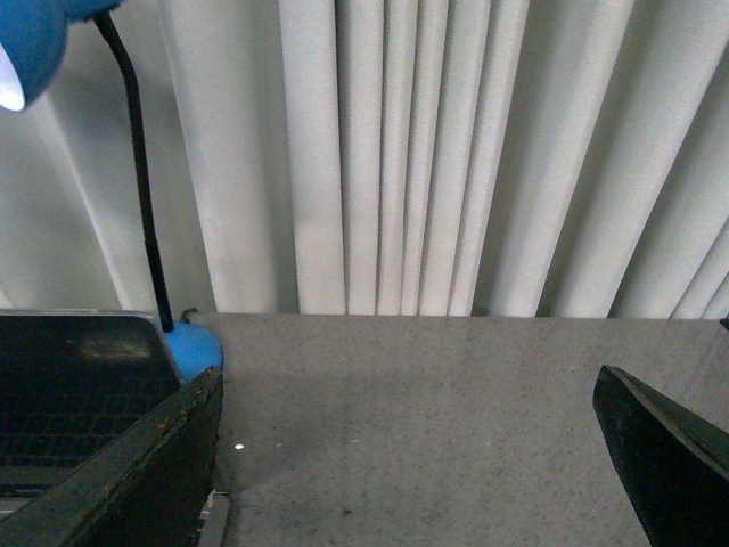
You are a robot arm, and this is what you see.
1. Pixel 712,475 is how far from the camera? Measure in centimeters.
7.0 centimeters
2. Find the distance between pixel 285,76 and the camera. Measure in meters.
0.410 meters
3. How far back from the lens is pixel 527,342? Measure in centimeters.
52.6 centimeters
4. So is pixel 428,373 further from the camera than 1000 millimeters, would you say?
no
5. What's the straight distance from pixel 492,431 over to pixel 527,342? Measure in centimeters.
14.4 centimeters
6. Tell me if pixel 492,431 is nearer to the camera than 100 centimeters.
yes
